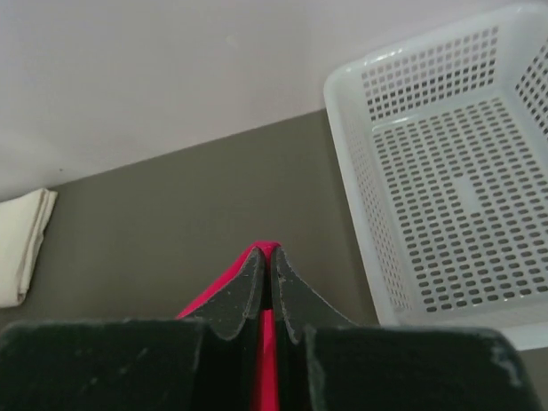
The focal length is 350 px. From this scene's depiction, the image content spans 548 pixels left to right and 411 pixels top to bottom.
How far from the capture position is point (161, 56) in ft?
1.51

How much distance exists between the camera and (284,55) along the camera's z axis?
46.8 cm

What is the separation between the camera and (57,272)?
0.62m

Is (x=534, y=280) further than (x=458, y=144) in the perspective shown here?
No

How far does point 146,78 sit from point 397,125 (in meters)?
0.36

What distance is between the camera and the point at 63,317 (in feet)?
1.86

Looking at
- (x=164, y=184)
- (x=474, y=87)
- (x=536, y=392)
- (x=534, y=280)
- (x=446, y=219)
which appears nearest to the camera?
(x=536, y=392)

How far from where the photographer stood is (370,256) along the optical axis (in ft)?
1.09

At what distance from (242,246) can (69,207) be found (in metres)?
0.40

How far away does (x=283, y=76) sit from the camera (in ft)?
1.64

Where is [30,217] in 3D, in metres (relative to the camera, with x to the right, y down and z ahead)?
(-0.467, 0.024, 0.666)

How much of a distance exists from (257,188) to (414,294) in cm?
26.9

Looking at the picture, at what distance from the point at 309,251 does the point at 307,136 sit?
189mm

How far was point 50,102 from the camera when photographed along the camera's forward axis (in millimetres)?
519

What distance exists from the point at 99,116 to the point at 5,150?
21.2 centimetres

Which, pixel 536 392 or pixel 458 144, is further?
pixel 458 144

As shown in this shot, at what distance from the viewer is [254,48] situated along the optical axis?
1.497 ft

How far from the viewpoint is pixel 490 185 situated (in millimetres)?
417

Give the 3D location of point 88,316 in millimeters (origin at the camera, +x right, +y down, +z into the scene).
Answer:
(-295, 177, 551)

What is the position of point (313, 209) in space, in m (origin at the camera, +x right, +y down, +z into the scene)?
(0.057, 0.005, 0.492)

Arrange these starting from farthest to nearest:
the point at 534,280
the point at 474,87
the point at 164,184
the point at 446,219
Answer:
the point at 164,184 → the point at 474,87 → the point at 446,219 → the point at 534,280

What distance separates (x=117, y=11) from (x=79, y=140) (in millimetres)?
276

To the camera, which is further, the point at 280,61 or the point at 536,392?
the point at 280,61
